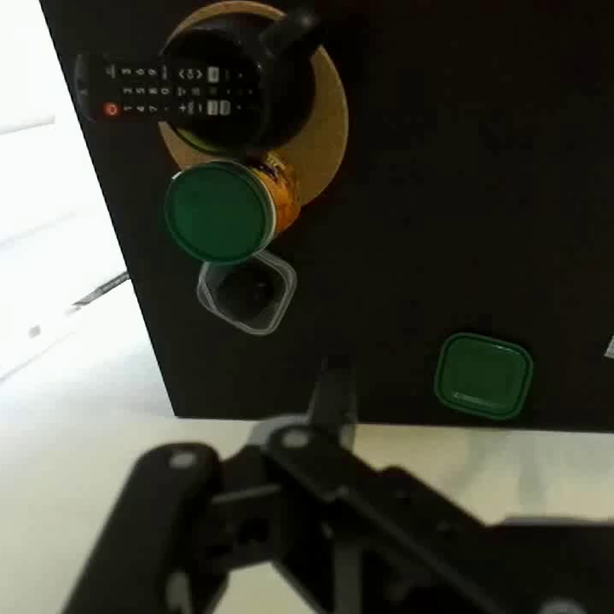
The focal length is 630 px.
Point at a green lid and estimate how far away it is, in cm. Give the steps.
Location: (485, 365)
Endpoints: (438, 365), (528, 387)
Span in the image = √((528 - 438)² + (387 - 365)²) = 93 px
Real span ≈ 9.1 cm
Depth = focal length · real span / span in the image = 630 · 9.1 / 93 = 61.6 cm
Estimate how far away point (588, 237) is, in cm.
54.2
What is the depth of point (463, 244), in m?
0.572
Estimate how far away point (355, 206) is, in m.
0.579
